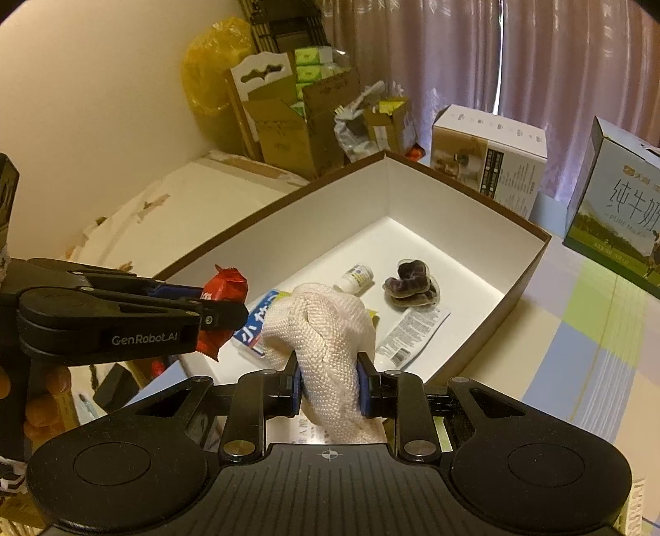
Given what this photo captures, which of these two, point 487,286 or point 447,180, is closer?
point 447,180

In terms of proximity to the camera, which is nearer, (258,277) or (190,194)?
(258,277)

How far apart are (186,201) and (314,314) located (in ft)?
3.907

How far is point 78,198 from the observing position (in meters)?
1.003

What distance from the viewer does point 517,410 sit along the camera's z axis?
0.065 metres

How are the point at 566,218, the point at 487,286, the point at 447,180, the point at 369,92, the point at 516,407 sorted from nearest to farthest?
the point at 516,407, the point at 447,180, the point at 487,286, the point at 566,218, the point at 369,92

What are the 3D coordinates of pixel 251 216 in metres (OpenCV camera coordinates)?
(-0.081, -0.072, 0.311)

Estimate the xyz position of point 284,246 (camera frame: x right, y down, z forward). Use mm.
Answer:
(-53, -46, 363)

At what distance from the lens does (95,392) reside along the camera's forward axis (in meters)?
0.592

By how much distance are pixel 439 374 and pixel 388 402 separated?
11.0cm

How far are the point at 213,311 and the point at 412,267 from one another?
245 millimetres

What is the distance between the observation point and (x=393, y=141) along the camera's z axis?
3.011 ft

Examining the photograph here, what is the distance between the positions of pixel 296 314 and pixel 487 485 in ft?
0.295

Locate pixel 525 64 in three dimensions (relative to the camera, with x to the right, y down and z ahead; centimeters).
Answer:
(78.2, -88.2, 79.7)

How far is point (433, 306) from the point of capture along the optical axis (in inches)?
13.32

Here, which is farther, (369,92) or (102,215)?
(102,215)

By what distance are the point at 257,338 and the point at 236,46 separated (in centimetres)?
128.9

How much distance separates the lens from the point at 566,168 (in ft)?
3.199

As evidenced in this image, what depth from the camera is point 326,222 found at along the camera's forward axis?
38.5cm

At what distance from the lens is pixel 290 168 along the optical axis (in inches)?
43.75

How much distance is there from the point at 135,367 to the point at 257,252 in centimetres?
41.6

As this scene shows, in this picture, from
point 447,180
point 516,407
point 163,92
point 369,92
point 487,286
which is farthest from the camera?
point 163,92

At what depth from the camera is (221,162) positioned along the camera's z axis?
1.273m
